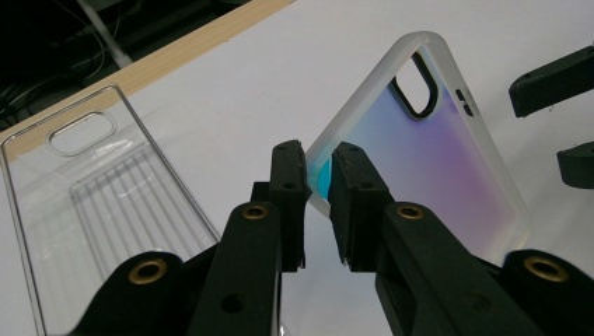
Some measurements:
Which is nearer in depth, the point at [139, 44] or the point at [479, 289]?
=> the point at [479, 289]
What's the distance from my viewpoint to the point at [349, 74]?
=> 0.342 meters
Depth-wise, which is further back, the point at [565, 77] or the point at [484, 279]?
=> the point at [565, 77]
